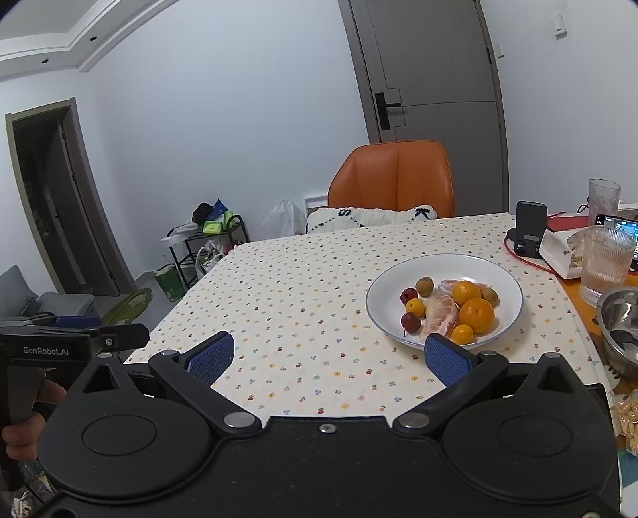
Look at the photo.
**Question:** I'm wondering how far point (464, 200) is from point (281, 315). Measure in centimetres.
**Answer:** about 170.3 centimetres

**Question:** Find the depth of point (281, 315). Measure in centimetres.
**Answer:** about 46.2 centimetres

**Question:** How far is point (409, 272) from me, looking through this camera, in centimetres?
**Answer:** about 44.0 centimetres

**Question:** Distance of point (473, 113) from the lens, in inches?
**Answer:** about 59.2 inches

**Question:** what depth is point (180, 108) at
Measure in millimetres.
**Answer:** about 1807 millimetres

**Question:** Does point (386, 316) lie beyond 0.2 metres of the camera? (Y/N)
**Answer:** Y

